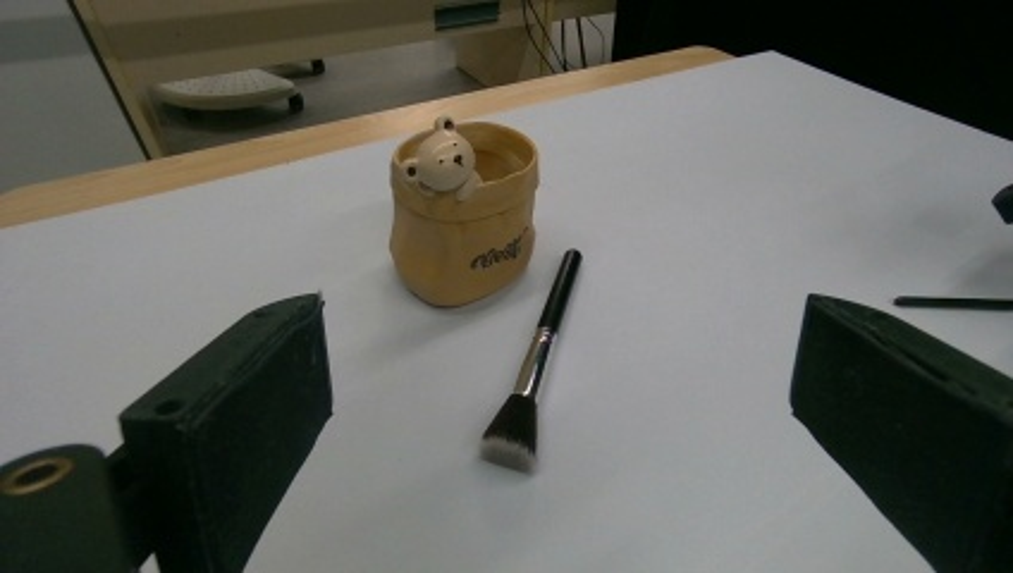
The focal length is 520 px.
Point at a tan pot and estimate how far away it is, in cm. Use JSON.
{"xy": [467, 225], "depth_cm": 26.0}
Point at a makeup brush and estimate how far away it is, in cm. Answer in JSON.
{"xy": [533, 359], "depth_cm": 25.8}
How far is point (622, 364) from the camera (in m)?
0.272
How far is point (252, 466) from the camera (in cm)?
6.9
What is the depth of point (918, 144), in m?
0.473
